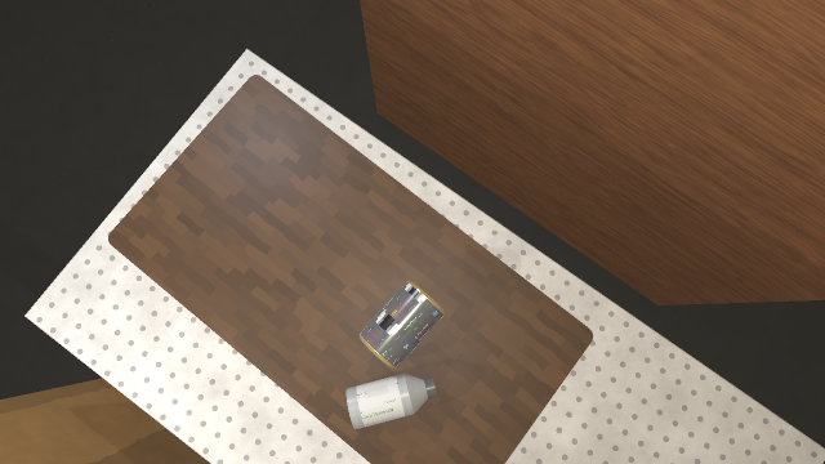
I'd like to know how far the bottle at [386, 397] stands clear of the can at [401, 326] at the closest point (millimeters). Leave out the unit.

11

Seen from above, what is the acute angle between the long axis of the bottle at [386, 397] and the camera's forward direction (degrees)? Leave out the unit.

73

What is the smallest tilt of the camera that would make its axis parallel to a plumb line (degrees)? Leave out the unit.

9

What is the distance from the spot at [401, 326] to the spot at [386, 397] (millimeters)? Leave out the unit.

101

